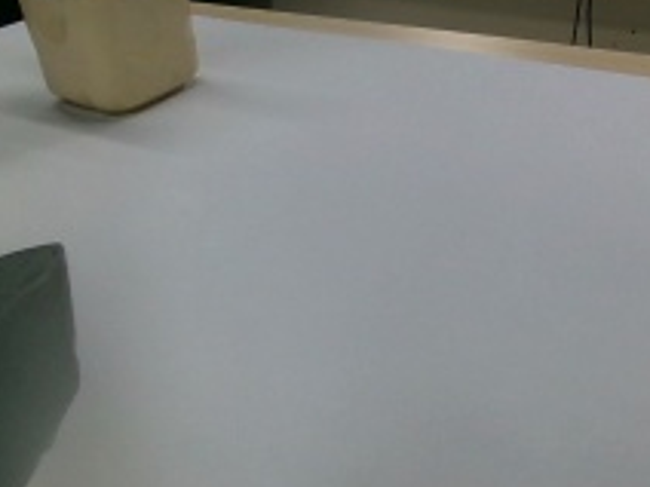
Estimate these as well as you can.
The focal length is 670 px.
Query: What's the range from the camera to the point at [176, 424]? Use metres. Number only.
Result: 0.204
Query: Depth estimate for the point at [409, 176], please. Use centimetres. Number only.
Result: 31.8
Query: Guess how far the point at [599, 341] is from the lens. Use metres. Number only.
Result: 0.216
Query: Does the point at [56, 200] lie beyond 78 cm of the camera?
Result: No.
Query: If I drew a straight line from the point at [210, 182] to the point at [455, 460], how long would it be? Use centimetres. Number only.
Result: 19.5
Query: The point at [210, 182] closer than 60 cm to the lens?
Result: Yes.
